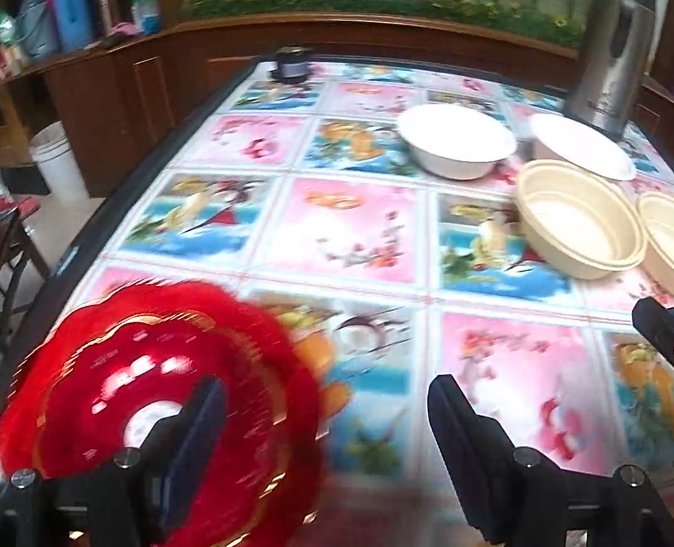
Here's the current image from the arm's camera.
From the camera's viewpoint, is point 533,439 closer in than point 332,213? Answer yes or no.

Yes.

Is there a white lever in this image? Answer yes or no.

No.

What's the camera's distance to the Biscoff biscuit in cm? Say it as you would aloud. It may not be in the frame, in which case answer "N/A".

N/A

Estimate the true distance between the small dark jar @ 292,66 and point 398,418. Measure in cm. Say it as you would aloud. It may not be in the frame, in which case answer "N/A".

Fifty-six centimetres.

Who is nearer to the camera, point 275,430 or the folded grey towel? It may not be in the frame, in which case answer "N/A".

N/A

